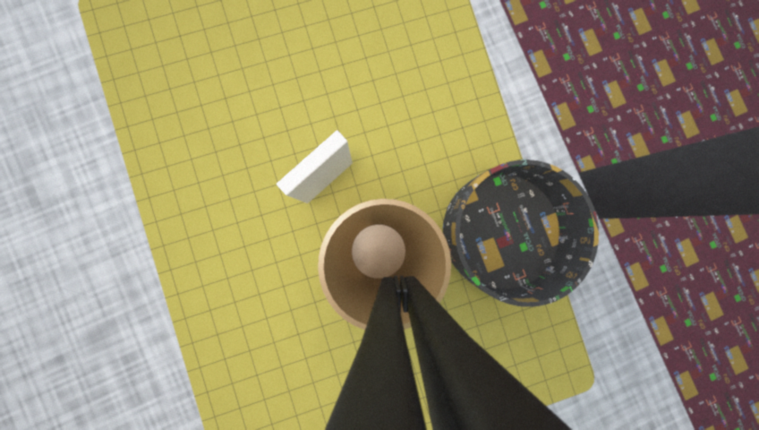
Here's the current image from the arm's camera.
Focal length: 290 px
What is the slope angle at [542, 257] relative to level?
0°
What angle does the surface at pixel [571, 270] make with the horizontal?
89°
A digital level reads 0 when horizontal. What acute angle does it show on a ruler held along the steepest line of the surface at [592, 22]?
0°
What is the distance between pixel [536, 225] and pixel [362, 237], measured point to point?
16 cm
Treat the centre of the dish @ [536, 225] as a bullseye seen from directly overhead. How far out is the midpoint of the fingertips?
11 cm
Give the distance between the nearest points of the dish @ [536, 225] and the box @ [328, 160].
9 cm
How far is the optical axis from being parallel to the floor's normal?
3°
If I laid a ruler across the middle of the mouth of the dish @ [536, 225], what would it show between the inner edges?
10 cm
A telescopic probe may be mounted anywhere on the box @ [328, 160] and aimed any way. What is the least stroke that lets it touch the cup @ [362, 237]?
4 cm
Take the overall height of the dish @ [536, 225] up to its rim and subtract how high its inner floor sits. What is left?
4 cm
